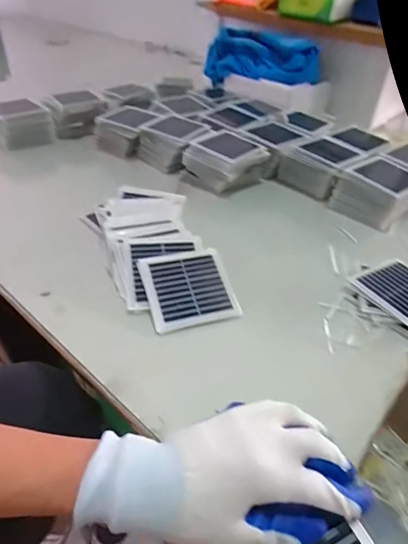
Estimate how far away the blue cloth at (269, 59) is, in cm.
91.6
